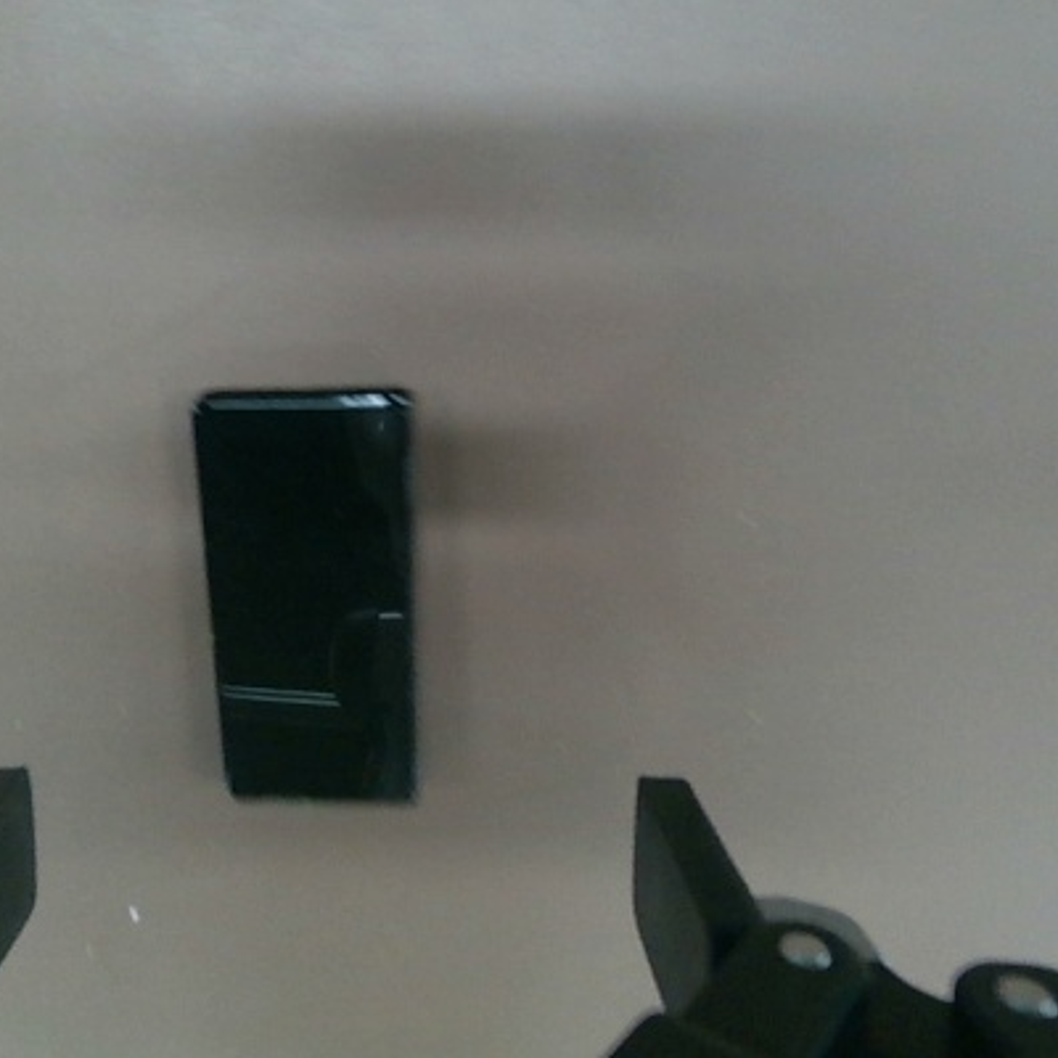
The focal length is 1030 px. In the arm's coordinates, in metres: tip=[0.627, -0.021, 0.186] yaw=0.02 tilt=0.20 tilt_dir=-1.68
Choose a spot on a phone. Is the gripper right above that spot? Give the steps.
Phone: pixel (302, 464)
Where the gripper would land: (386, 441)
Gap right in the image ≈ -0.027 m
Gap up in the image ≈ -0.008 m
Image right, in the arm's axes = (cos(yaw), sin(yaw)) = (cos(0.02), sin(0.02)) = (1.000, 0.020)
Image up, in the arm's axes = (-sin(yaw), cos(yaw)) = (-0.020, 1.000)
Move = gap right · image right + gap up · image up = -0.027 · (1.000, 0.020) + (-0.008) · (-0.020, 1.000) = (-0.027, -0.009) m
Goal = tip + move = (0.627, -0.021) + (-0.027, -0.009) = (0.600, -0.030) m
Length of the move = √((-0.027)² + (-0.009)²) = 0.028 m
Lined up (within 0.02 m)? 0.028 ≥ 0.02, so no
